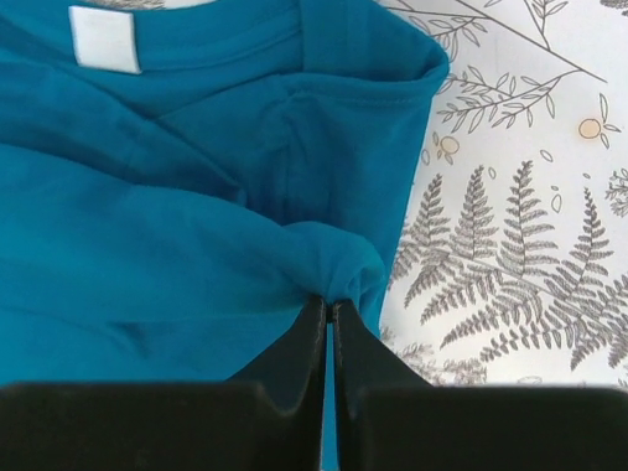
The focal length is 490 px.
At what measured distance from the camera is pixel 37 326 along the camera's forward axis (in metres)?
0.24

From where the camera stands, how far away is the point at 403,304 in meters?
0.24

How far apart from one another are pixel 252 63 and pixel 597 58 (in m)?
0.13

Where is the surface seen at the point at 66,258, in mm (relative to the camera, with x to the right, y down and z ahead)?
(-101, 9, 202)

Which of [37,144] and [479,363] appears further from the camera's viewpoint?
[479,363]

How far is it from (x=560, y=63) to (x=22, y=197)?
22.3cm

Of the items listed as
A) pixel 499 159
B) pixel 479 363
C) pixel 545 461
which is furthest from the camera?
pixel 479 363

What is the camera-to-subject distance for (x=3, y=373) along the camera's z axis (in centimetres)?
26.3

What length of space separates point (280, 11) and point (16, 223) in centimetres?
13.8

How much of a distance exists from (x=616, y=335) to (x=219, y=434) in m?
0.25

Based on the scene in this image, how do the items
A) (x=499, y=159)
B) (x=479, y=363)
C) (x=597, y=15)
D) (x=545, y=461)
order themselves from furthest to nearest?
(x=479, y=363), (x=499, y=159), (x=597, y=15), (x=545, y=461)

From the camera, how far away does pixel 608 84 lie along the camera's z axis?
0.18 m

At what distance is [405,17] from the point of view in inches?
7.25

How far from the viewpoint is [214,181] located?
214mm

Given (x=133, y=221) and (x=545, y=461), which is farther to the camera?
(x=133, y=221)

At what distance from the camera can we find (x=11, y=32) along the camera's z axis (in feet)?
0.67

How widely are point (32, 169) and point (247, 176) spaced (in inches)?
3.52

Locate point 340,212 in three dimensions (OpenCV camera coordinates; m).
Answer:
(0.011, -0.010, 0.207)

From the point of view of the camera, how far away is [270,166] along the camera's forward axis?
210mm

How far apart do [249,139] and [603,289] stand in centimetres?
17.5

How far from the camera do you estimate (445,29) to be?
0.18 meters

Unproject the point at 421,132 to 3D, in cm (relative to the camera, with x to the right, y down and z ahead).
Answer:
(4.3, -4.2, 19.4)
